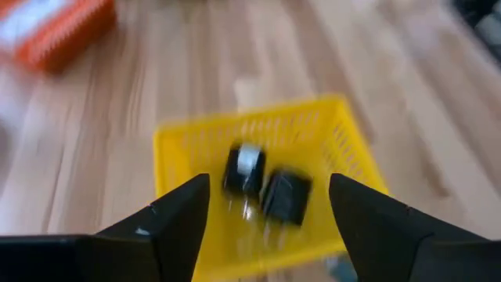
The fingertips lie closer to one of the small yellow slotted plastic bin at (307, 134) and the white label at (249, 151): the white label.
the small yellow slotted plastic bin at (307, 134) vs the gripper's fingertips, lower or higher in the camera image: Higher.
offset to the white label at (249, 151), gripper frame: Left 1.3 cm / down 2.6 cm / forward 10.7 cm.
